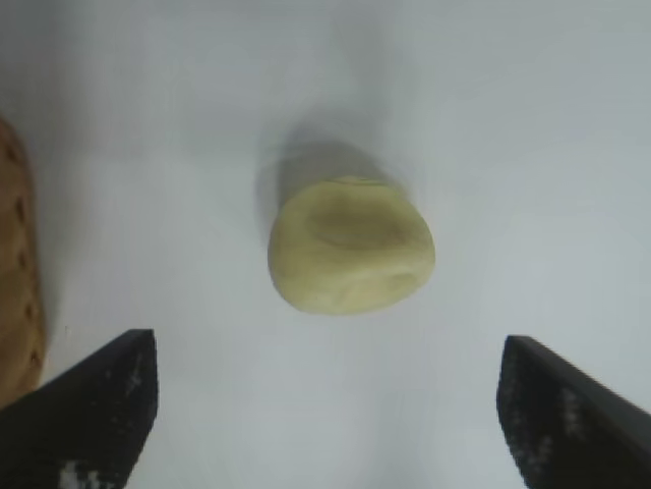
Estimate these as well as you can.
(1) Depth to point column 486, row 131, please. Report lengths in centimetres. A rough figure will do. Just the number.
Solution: 20
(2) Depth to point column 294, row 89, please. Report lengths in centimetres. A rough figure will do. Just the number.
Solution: 20
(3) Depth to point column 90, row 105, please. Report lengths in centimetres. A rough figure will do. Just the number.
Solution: 21
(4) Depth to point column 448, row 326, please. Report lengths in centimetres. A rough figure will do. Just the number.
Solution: 21
